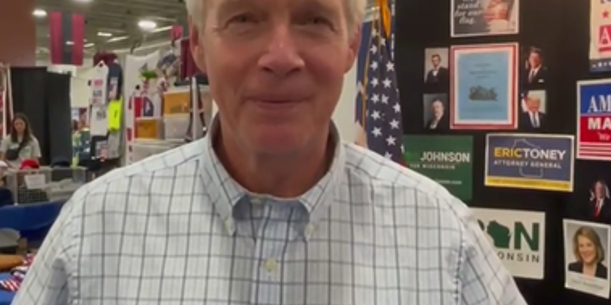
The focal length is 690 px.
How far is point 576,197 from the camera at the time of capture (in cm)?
265

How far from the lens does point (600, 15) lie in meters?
2.54

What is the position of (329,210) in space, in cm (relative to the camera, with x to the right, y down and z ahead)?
(3, 8, 98)

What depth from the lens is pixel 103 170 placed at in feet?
24.6

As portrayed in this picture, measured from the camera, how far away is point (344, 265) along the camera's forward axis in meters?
0.96

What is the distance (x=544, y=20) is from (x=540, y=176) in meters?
0.62

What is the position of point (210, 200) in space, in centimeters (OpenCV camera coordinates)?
(-14, 7, 98)

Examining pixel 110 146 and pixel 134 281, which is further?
pixel 110 146

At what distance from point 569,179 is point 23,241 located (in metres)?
3.62

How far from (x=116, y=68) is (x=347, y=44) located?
635cm

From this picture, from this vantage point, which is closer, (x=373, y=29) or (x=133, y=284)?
(x=133, y=284)

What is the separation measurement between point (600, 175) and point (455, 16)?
2.88 ft

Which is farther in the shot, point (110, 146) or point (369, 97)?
point (110, 146)

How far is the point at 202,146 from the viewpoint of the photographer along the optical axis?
3.44ft

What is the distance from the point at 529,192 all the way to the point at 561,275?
0.34 m

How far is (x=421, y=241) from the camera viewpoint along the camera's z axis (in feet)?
3.23

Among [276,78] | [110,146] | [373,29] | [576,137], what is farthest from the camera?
[110,146]

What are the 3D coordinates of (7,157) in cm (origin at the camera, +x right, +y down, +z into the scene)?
(-298, 5, 679)

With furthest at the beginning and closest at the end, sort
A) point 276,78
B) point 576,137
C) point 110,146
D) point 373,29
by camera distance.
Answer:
point 110,146 > point 373,29 > point 576,137 > point 276,78

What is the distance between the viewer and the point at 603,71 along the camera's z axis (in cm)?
252

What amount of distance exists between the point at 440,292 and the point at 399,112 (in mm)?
2093

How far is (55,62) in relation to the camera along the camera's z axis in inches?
497

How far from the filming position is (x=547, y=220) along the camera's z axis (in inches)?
108
